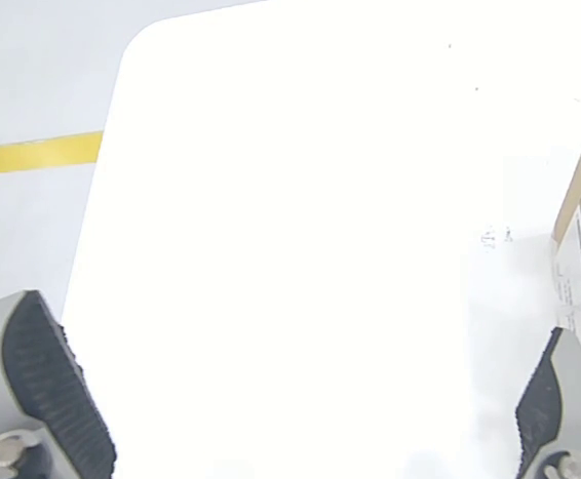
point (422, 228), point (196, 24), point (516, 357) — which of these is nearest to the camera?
point (516, 357)

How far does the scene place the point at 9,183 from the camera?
4.907 ft

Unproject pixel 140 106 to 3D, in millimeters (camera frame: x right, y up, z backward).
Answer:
(-165, 145, -563)

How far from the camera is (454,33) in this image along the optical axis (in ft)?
1.546

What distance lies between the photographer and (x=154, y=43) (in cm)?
59.3

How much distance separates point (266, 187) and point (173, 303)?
0.455ft

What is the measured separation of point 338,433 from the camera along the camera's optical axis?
1.205 ft

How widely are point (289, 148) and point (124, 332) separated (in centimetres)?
23.5

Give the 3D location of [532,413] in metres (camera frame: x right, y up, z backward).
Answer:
(0.057, -0.040, -0.108)

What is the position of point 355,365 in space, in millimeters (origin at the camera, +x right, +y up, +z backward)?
(52, -100, -383)

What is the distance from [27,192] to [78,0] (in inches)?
27.08

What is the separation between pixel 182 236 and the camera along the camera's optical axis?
1.580 feet

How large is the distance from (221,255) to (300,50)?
226 mm

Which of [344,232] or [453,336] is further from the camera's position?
[344,232]

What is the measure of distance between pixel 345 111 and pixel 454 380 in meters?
0.264

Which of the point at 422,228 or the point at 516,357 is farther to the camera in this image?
the point at 422,228

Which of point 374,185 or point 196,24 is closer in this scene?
point 374,185

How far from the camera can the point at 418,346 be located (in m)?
0.374

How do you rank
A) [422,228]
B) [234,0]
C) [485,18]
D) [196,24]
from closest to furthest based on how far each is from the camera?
[422,228], [485,18], [196,24], [234,0]

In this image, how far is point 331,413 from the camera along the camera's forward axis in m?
0.374

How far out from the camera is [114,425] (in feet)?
1.410

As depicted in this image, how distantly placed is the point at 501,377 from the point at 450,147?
199 mm

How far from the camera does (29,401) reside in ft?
0.296
